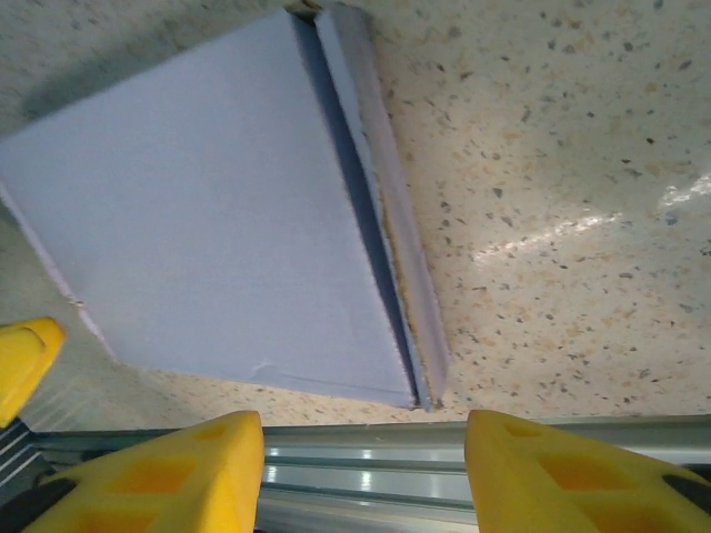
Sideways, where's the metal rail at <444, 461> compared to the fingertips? 42 millimeters right
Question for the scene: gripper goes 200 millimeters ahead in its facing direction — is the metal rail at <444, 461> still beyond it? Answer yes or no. no
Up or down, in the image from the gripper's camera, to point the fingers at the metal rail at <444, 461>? down
